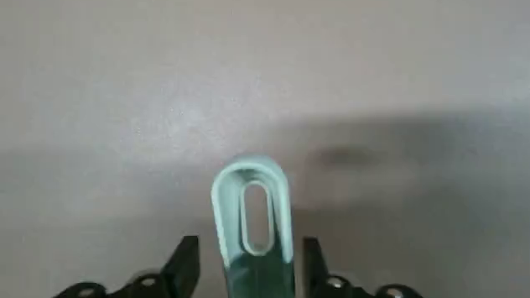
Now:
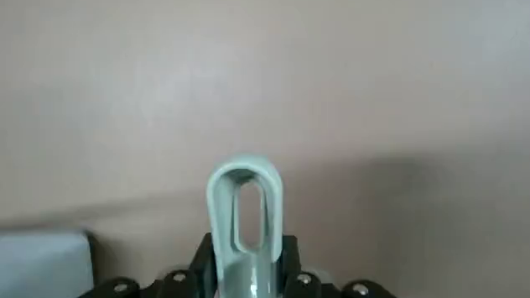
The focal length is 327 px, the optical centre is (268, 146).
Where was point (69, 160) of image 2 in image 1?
out of view
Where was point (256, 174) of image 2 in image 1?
moved
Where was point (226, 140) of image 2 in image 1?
out of view
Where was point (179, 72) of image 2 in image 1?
out of view
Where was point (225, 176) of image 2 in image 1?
moved
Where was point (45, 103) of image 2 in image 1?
out of view
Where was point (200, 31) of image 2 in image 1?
out of view
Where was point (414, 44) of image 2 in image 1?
out of view
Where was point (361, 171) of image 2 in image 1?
out of view
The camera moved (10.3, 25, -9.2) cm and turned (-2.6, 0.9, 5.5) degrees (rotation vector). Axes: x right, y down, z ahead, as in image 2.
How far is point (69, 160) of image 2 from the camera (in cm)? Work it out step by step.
Same point in image 1: out of view, so can't triangulate
Depth ~ 34.7 cm
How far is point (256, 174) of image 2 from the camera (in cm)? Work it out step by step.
Same point in image 1: it moved, so can't triangulate
Depth ~ 14.5 cm
